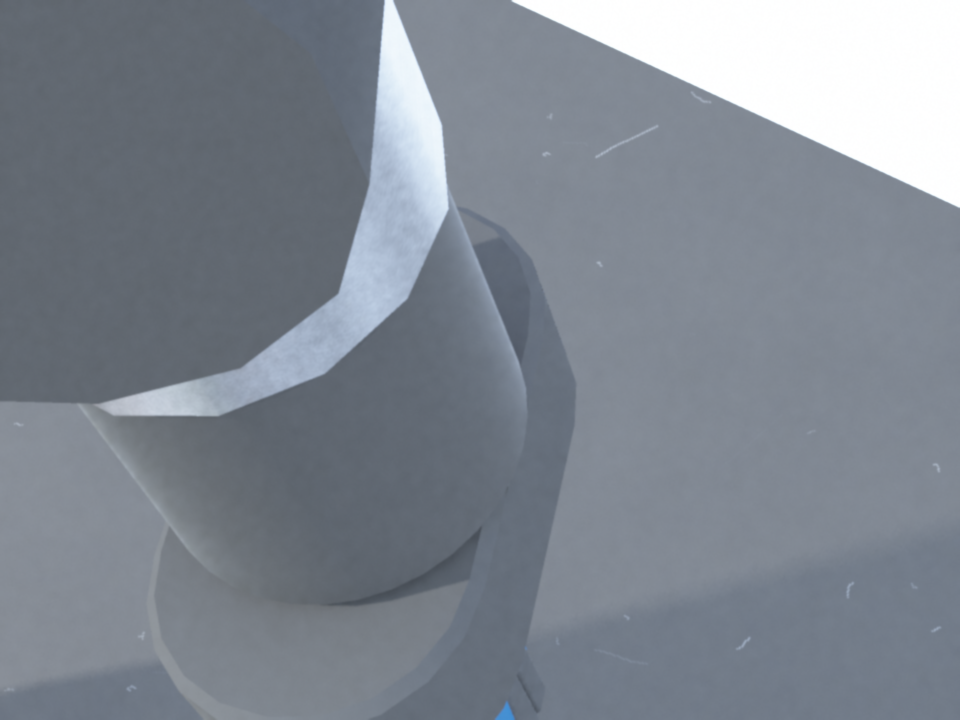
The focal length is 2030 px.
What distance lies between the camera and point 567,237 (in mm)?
789

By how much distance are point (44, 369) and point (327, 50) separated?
0.062 metres

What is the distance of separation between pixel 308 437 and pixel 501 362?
0.144ft

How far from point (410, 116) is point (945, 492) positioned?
0.506m

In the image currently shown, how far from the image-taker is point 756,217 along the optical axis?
79.4cm

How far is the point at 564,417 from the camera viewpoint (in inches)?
13.97

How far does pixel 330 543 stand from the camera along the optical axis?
0.983 ft

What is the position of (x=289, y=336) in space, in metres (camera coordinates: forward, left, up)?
(0.256, 0.024, 0.003)

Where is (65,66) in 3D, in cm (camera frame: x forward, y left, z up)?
(18.7, 3.8, 2.7)

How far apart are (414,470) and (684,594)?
0.422 meters

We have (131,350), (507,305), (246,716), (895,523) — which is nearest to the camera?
(131,350)

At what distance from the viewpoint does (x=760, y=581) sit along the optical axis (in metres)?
0.707

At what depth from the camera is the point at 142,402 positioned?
0.264 metres

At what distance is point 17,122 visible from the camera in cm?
19.4

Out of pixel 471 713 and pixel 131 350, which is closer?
pixel 131 350

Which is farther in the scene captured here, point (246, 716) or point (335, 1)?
point (246, 716)

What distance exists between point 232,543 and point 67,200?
0.108 m

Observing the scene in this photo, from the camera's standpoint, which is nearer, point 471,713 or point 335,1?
point 335,1

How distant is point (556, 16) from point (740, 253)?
4.001 feet

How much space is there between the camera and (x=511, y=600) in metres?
0.331

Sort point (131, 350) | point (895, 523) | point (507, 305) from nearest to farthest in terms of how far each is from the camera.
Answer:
point (131, 350), point (507, 305), point (895, 523)

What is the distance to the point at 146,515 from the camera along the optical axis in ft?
2.365

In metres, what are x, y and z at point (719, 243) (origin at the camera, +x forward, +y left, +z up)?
(0.787, -0.093, 0.045)
